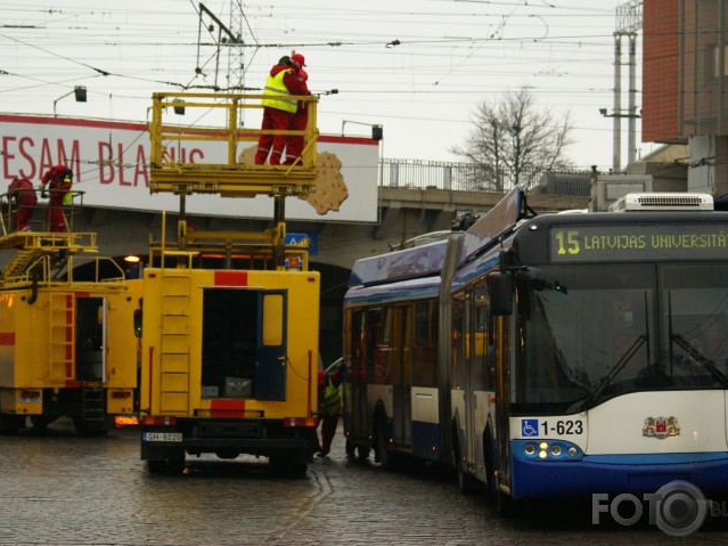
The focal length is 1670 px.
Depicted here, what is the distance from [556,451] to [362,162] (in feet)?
116

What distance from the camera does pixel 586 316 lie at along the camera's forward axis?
13608mm

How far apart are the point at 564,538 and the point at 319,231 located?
121ft

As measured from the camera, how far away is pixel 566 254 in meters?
13.8

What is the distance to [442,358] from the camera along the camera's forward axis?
20109 mm

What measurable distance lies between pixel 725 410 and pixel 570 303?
1.52m

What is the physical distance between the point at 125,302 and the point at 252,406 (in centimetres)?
1133

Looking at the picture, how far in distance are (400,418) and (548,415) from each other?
8992 millimetres

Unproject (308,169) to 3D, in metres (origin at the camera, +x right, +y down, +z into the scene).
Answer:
(-0.79, -1.46, 23.44)

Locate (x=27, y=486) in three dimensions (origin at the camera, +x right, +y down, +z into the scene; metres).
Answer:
(-3.89, 2.46, 19.27)

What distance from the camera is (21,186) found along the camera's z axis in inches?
1494

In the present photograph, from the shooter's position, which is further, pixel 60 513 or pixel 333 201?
pixel 333 201

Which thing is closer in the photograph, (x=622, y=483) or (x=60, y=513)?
(x=622, y=483)

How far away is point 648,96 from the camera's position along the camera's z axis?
55.8 metres

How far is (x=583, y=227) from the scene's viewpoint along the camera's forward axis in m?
13.9

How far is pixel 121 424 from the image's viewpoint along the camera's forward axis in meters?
30.1

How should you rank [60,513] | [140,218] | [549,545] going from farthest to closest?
[140,218]
[60,513]
[549,545]

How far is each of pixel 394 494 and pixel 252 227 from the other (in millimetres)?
30853

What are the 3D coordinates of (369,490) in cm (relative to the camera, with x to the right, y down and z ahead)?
(7, 254, 1941)

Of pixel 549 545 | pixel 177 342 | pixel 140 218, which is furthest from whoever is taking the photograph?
pixel 140 218

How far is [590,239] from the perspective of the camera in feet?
45.3

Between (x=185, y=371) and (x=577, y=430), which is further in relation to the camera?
(x=185, y=371)

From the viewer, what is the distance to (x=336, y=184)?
1891 inches
